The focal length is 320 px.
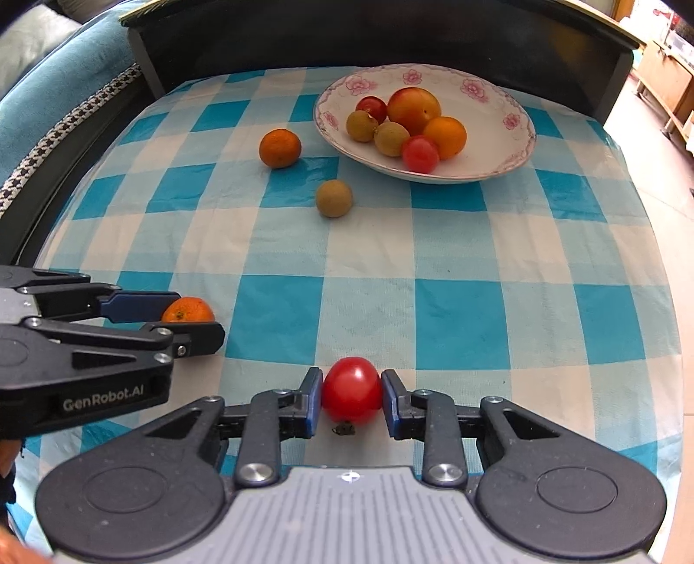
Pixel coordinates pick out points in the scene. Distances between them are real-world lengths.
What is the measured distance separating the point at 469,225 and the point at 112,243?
0.945 ft

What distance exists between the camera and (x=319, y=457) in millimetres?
154

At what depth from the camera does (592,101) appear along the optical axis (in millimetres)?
246

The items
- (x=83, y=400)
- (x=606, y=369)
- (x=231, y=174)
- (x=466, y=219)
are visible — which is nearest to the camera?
(x=83, y=400)

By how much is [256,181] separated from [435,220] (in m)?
0.143

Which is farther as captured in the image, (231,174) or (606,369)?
(231,174)

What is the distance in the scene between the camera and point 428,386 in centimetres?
16.6

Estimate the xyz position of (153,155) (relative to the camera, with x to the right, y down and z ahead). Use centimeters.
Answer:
(-20.5, -15.3, 26.7)

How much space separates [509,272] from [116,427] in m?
0.279

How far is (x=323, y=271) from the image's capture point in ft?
0.663

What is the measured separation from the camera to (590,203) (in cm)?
20.6

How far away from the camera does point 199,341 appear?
15.8 cm

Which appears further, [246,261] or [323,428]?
[246,261]

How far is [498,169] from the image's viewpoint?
193mm

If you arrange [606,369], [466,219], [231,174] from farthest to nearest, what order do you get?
[231,174] > [466,219] > [606,369]

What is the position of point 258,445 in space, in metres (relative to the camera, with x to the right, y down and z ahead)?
(-0.021, 0.033, 0.066)

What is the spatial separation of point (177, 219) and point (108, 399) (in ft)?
0.605

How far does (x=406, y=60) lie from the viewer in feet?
0.942

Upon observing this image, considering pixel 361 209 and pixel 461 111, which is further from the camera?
pixel 461 111

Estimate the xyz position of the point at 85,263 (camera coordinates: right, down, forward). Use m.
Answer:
(-0.235, -0.034, 0.214)

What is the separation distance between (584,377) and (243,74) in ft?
1.571

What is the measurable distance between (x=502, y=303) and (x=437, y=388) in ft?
0.220

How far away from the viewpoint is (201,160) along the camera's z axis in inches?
10.10
